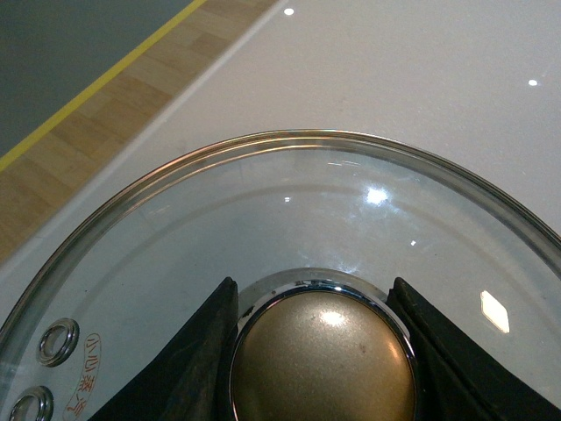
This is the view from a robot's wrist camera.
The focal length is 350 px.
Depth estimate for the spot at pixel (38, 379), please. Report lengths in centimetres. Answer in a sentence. The range from the camera to the spot at pixel (38, 379) is 13.4cm.
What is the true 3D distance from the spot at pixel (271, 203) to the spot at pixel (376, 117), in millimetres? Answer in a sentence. The real-world distance between the spot at pixel (271, 203) and the spot at pixel (376, 117) is approximately 94mm.
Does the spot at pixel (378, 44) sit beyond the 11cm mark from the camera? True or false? true
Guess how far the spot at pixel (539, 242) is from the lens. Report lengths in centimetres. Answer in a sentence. The spot at pixel (539, 242) lies at roughly 15.7cm from the camera.
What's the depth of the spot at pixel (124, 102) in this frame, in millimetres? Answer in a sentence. Along the camera's viewing axis, the spot at pixel (124, 102) is 1341mm out.
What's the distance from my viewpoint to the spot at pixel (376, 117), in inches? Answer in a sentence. From the lens, the spot at pixel (376, 117) is about 8.9in away.
